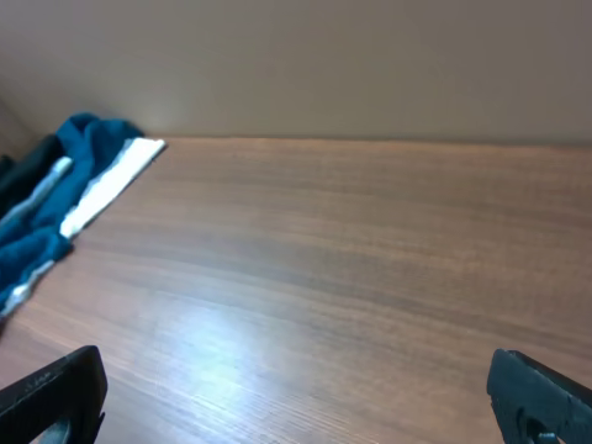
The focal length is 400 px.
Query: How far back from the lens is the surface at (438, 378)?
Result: 32.7 cm.
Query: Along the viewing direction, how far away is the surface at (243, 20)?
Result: 46.5 cm.
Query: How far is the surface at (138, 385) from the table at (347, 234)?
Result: 27.3 cm.
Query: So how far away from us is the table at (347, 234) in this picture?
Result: 45.4 cm.
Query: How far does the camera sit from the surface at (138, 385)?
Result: 41.8 cm.
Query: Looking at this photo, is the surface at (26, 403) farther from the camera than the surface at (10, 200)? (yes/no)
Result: No.
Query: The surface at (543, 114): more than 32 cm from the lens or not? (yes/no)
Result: Yes.
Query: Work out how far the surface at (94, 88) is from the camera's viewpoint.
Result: 69.8 cm.
